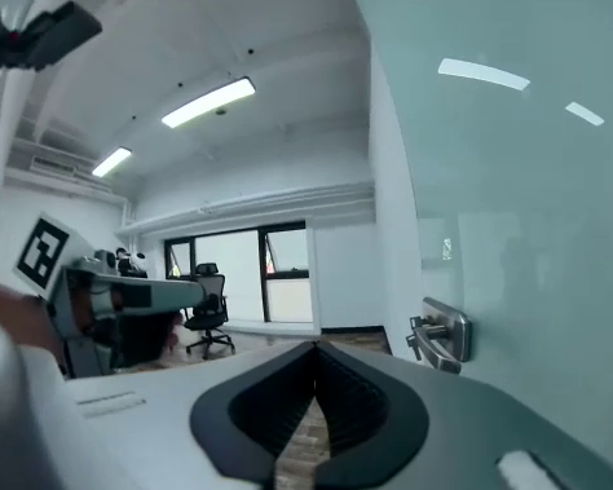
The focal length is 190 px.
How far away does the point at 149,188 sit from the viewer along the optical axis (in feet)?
12.521

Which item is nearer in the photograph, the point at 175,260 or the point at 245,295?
the point at 245,295

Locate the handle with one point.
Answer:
(436, 349)

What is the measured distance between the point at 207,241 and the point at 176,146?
6.225 feet

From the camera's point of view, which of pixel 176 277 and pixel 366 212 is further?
pixel 176 277

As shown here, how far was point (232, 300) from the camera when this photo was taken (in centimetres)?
347.2

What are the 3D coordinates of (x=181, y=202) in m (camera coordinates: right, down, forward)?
(-2.471, -0.843, 3.490)

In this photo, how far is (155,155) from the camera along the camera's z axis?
10.320ft

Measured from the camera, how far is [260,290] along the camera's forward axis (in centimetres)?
332.7

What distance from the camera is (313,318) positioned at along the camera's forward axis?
2865 mm

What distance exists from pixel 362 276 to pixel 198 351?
8.284 feet

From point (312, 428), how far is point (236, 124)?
12.566 feet

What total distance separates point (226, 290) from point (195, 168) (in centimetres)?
244.4

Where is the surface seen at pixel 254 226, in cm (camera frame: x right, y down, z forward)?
(-91.2, -31.5, 334.7)

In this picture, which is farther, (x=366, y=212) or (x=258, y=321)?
(x=258, y=321)

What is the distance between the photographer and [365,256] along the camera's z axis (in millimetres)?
2725

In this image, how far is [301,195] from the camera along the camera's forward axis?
266.2cm

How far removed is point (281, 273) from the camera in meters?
3.260
